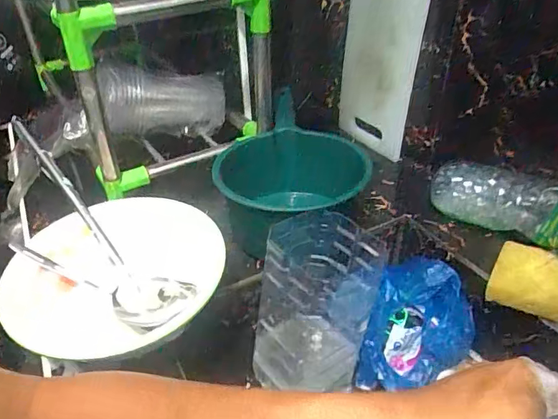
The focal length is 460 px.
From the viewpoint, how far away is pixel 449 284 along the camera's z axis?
0.512 meters

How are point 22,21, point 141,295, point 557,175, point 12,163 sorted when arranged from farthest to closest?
1. point 22,21
2. point 12,163
3. point 557,175
4. point 141,295

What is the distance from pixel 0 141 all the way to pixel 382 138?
0.760 metres

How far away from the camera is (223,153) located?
0.594 metres

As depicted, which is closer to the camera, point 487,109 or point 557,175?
point 557,175

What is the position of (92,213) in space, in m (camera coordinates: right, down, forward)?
(-0.222, 0.005, 0.526)

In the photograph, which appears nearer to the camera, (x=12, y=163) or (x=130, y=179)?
(x=130, y=179)

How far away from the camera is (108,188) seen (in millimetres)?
541

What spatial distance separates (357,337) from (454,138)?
32.5 cm

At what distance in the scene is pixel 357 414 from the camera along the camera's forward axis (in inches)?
9.51

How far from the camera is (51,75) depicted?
0.935 meters

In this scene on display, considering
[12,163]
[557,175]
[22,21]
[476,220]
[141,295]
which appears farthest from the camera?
[22,21]

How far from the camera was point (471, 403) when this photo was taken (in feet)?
0.816

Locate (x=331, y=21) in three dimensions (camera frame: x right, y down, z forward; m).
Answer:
(0.080, -0.294, 0.722)

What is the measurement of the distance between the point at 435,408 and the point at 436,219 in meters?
0.393

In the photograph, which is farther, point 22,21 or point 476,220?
point 22,21

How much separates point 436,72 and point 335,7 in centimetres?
17.4

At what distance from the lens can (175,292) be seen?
0.469 m

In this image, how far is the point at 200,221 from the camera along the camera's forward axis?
51.4 centimetres

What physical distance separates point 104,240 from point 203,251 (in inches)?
4.59

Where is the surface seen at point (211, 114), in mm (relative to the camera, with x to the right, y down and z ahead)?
(-98, -137, 650)

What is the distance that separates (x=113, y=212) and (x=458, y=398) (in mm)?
416

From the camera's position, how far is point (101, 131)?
0.499 metres
